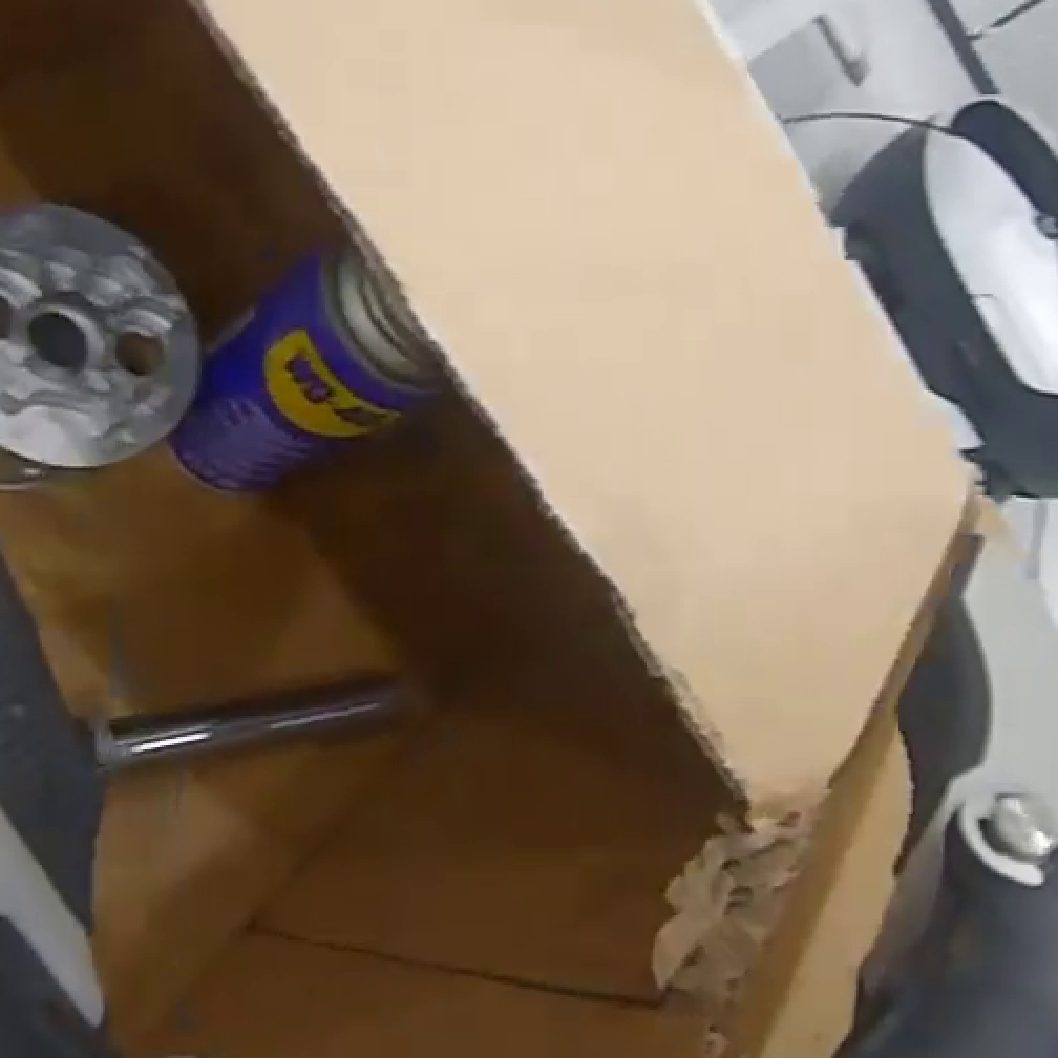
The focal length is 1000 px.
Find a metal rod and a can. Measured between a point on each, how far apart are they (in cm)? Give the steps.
Metal rod: pixel (160, 737), depth: about 25.1 cm
Can: pixel (328, 360), depth: about 22.1 cm
Difference across the image: about 10.2 cm
Depth difference = 25.1 - 22.1 = 3.0 cm
Total distance = sqrt(difference across the image^2 + depth difference^2) = sqrt(10.2^2 + 3.0^2) = 10.6 cm
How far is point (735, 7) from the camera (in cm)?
196.8
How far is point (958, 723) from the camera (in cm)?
10.2
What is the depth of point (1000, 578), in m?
0.113
